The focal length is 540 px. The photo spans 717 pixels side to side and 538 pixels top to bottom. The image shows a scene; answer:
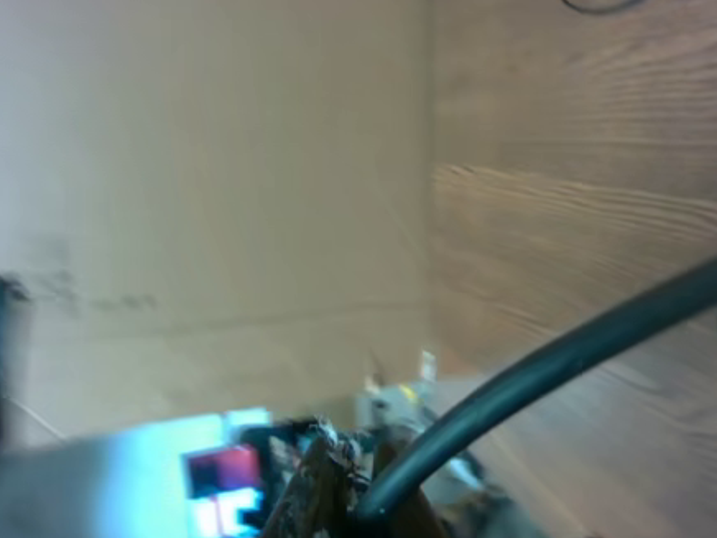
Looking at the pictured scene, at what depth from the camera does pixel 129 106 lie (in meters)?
0.72

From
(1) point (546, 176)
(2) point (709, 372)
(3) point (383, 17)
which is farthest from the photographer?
(3) point (383, 17)

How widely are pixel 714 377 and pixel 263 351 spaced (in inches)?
24.70

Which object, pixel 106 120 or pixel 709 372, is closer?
pixel 709 372

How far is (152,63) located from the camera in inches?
28.32

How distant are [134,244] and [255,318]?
0.21 metres

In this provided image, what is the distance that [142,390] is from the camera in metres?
0.82

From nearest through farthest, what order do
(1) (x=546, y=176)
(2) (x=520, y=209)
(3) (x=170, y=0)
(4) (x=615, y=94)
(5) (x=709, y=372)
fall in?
(5) (x=709, y=372) < (4) (x=615, y=94) < (1) (x=546, y=176) < (2) (x=520, y=209) < (3) (x=170, y=0)

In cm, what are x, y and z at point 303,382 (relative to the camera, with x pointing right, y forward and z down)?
(-9.1, 89.0, 18.9)

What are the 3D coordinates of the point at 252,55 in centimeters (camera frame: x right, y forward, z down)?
(-14.9, 75.1, -30.0)

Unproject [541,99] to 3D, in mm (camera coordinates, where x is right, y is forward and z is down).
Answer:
(194, 560, -179)

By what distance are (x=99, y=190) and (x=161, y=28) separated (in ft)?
0.76

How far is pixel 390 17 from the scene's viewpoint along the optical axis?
0.80 m

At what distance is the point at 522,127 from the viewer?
59.5cm

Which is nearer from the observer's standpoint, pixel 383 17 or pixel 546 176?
pixel 546 176

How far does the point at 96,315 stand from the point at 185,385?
171 mm

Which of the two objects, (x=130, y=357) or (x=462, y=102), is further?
(x=130, y=357)

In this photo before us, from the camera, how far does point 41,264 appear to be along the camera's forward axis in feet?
2.41

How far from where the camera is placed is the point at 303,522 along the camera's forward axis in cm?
6.3

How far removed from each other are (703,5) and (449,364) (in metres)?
0.57

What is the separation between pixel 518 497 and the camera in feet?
2.20

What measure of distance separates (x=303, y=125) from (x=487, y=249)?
329 mm

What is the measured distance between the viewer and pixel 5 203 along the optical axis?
707 mm
